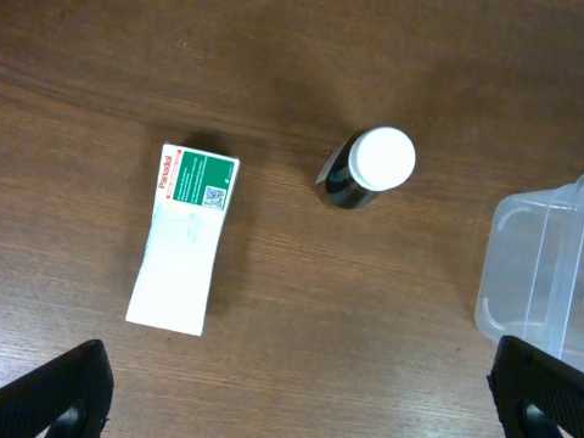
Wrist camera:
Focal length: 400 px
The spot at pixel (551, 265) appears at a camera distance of 0.311 m.
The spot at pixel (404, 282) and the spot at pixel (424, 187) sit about 0.075 m from each other.
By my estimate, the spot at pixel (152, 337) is 0.293 m from the camera.
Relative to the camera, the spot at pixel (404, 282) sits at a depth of 0.304 m.
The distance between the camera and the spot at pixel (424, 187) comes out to 0.304 m.
